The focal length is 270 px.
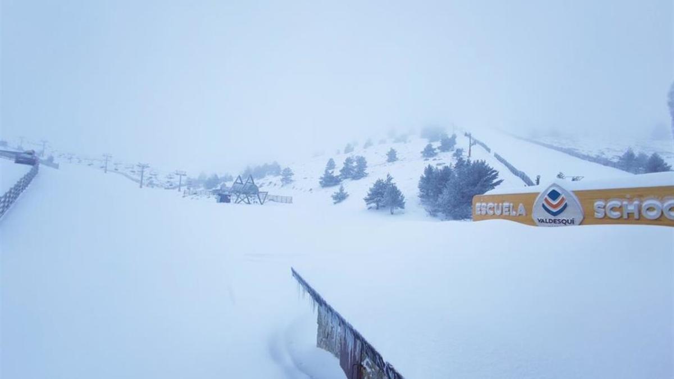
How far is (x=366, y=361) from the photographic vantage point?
12.6ft

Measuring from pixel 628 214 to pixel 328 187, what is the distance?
41.9m

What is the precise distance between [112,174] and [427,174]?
46084 mm

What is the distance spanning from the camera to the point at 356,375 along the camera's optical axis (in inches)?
163

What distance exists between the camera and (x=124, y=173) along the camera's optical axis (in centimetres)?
6988

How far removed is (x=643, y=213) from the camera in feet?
14.8

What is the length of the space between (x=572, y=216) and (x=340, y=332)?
529cm

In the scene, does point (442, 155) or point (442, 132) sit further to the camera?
point (442, 132)

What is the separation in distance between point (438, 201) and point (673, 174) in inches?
771

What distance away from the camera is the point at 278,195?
50188 mm

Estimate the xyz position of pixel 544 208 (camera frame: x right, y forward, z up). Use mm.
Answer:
(4709, 6059, -421)

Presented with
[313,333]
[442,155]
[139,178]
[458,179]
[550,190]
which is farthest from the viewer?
[139,178]

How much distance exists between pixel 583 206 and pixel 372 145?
73.7 m

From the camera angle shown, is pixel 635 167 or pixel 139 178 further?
pixel 139 178

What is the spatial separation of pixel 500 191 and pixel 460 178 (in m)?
15.3

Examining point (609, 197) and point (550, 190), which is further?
point (550, 190)

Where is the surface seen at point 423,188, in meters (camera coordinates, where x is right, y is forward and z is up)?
(9.15, 28.33, 0.06)

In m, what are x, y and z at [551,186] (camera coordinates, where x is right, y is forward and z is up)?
(4.75, 5.91, 0.07)

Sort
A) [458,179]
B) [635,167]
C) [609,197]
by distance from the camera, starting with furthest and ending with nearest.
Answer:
[635,167] → [458,179] → [609,197]

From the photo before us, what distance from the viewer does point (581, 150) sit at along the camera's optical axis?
1892 inches

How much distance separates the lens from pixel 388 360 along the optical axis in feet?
8.71

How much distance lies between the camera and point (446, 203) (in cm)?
2188

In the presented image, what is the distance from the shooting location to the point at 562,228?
4.00 meters
